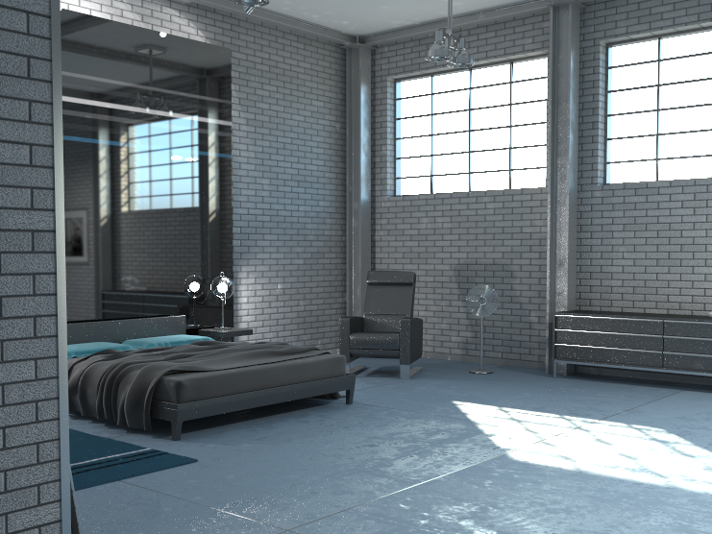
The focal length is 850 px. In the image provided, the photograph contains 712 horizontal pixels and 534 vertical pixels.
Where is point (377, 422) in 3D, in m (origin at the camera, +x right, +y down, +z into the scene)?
(0.16, 1.19, 6.49)

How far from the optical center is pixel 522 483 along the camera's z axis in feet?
15.6

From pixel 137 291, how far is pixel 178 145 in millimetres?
1566

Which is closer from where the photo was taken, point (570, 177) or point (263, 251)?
point (570, 177)

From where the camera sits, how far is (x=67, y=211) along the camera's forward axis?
777 centimetres

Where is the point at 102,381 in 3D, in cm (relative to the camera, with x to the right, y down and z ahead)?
(-188, 85, 624)

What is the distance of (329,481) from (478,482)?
0.84 metres

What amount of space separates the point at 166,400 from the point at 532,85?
5.87 metres

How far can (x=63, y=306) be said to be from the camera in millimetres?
2924

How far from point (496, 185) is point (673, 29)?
2.52m

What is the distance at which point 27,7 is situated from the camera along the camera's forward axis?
2.83 metres

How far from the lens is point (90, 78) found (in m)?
7.95

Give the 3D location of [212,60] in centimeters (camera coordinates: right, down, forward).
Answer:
(-152, -219, 909)

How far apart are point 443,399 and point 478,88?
429 centimetres

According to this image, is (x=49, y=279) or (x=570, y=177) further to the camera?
(x=570, y=177)

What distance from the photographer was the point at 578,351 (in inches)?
341

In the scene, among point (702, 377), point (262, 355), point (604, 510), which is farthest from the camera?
point (702, 377)

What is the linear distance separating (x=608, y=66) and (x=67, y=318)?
19.9 feet

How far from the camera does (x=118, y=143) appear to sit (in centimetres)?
819

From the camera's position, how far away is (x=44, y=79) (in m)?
2.87

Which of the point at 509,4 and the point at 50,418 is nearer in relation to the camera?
the point at 50,418

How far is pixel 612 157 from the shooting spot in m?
9.17

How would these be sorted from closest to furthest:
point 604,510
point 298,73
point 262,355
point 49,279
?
point 49,279
point 604,510
point 262,355
point 298,73
